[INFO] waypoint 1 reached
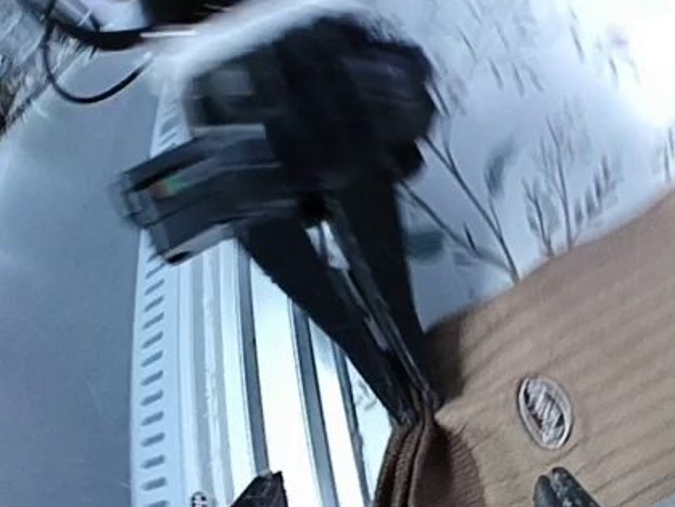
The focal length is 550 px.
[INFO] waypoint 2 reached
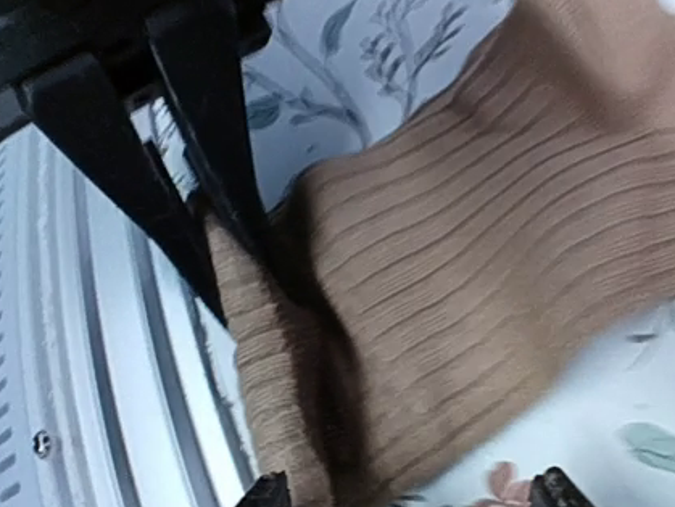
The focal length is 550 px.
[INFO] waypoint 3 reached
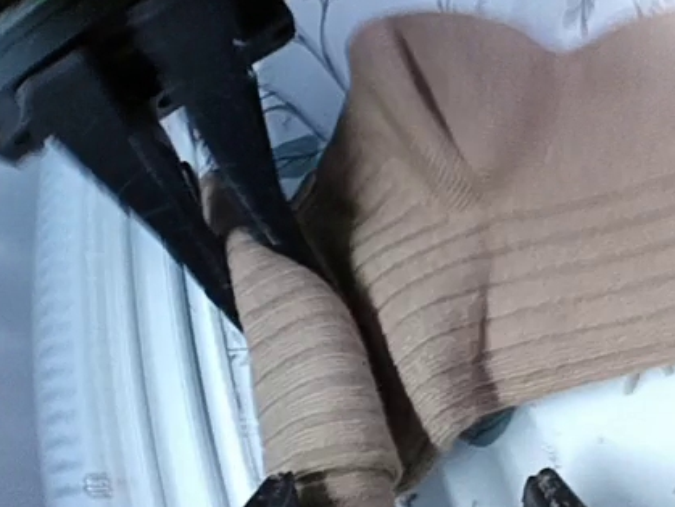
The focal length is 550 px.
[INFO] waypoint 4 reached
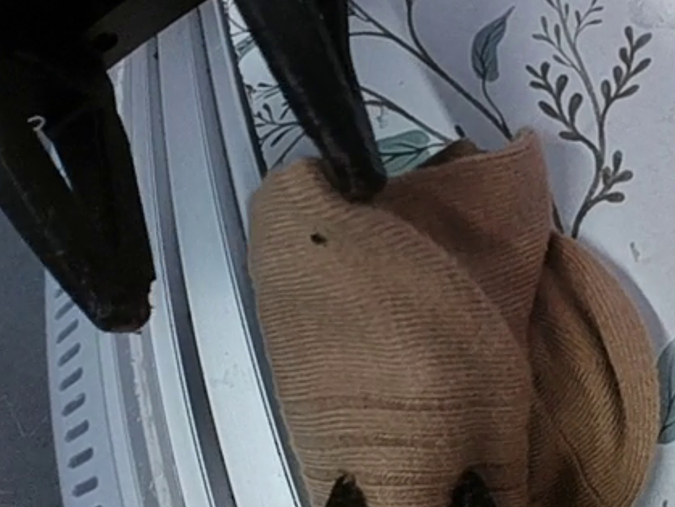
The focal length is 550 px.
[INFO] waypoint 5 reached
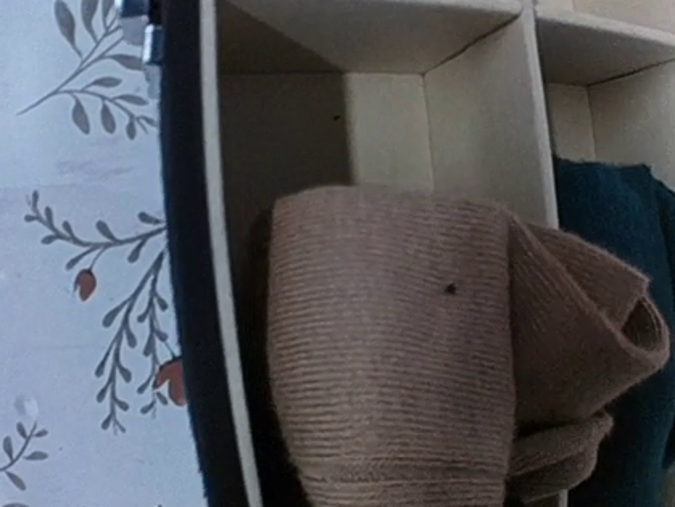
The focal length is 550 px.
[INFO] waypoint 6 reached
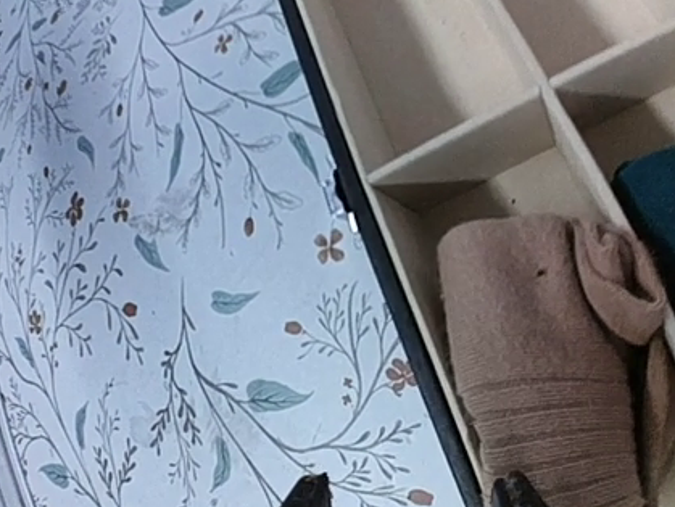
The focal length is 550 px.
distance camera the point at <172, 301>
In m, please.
0.254 metres
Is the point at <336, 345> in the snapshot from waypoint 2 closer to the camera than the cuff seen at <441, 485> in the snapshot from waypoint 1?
yes
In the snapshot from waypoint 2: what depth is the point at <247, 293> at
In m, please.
0.123 metres
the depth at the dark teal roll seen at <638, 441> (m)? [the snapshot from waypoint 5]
0.101 metres
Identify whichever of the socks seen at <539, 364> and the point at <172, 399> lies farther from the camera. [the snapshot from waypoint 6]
the point at <172, 399>
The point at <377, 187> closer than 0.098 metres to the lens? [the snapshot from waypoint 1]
no
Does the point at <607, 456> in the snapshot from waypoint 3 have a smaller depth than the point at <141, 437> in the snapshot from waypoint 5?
yes
